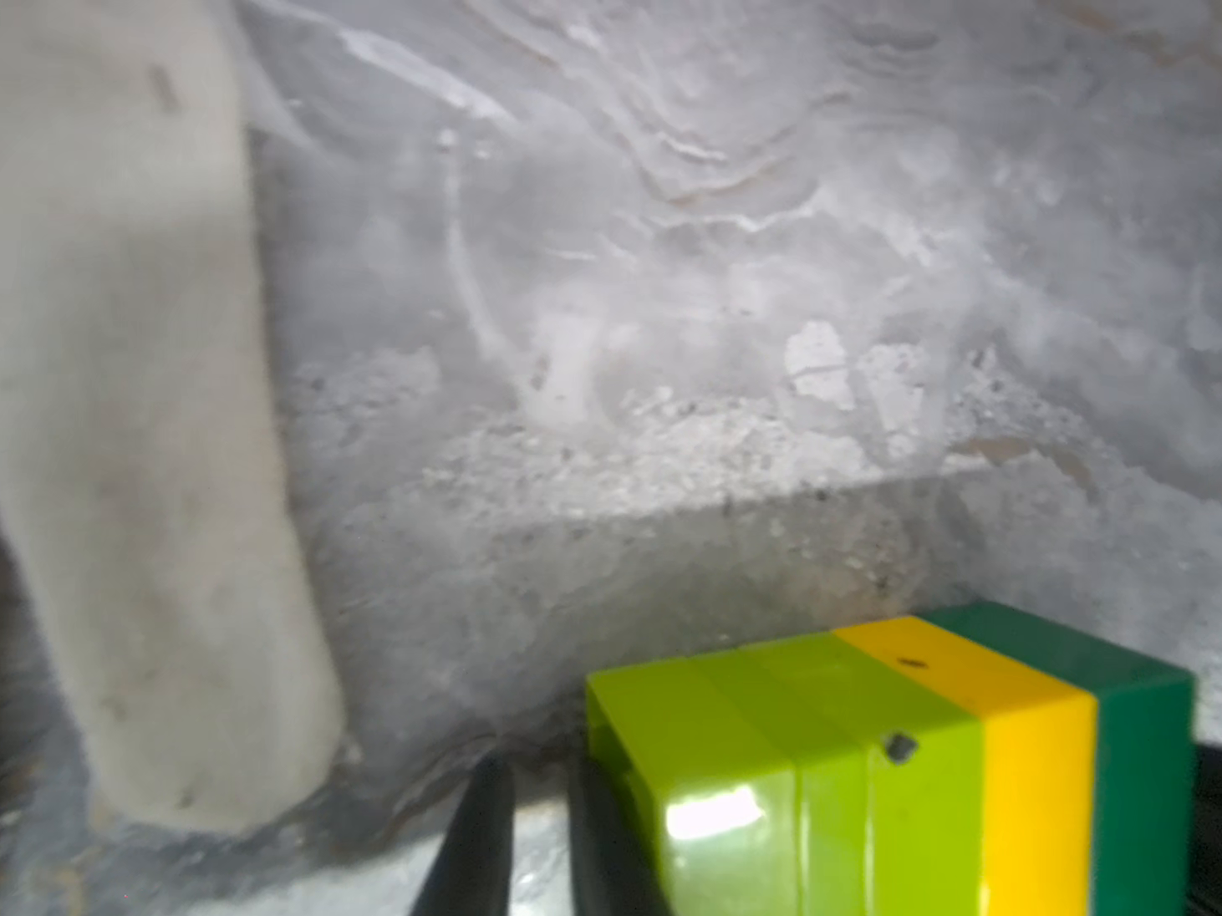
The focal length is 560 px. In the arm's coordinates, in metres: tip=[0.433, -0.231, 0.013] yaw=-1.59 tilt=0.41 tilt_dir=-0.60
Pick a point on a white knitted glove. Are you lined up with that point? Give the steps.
White knitted glove: pixel (100, 435)
Where the gripper would land: (544, 793)
Error right in the picture ≈ -0.056 m
Error up in the picture ≈ 0.059 m
Picture right, in the arm's axes = (cos(yaw), sin(yaw)) = (cos(-1.59), sin(-1.59)) = (-0.019, -1.000)
Picture up, in the arm's axes = (-sin(yaw), cos(yaw)) = (1.000, -0.019)
Move = error right × picture right + error up × picture up = -0.056 × (-0.019, -1.000) + 0.059 × (1.000, -0.019) = (0.060, 0.055) m
Goal = tip + move = (0.433, -0.231) + (0.060, 0.055) = (0.493, -0.176) m
Distance to move = √(0.060² + 0.055²) = 0.081 m
Lined up (within 0.02 m)? 0.081 ≥ 0.02, so no
